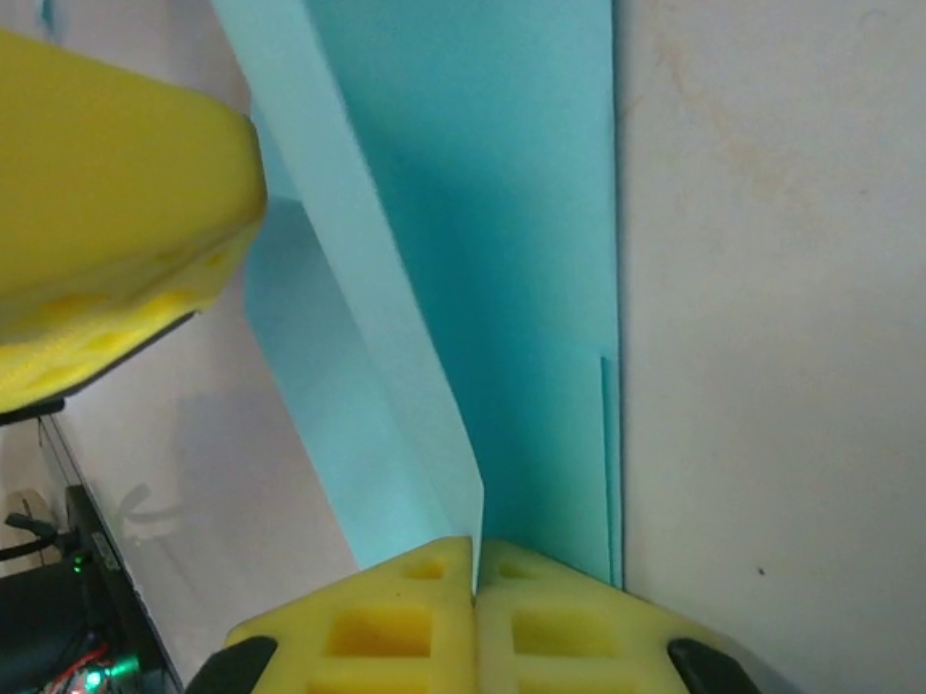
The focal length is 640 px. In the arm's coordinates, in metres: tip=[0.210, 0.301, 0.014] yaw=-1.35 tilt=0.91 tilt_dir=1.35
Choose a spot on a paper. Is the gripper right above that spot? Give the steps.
Paper: at (458, 152)
Spot straight below the gripper: (502, 557)
Error right in the picture ~ -0.004 m
Error up in the picture ~ 0.060 m
Picture right, in the arm's axes = (cos(yaw), sin(yaw)) = (cos(-1.35), sin(-1.35)) = (0.219, -0.976)
Picture up, in the arm's axes = (-sin(yaw), cos(yaw)) = (0.976, 0.219)
Move = error right * picture right + error up * picture up = -0.004 * (0.219, -0.976) + 0.060 * (0.976, 0.219) = (0.058, 0.017) m
Goal = tip + move = (0.210, 0.301) + (0.058, 0.017) = (0.268, 0.318) m
Length of the move = sqrt(0.058**2 + 0.017**2) = 0.060 m
Lined up (within 0.02 m)? 0.060 >= 0.02, so no
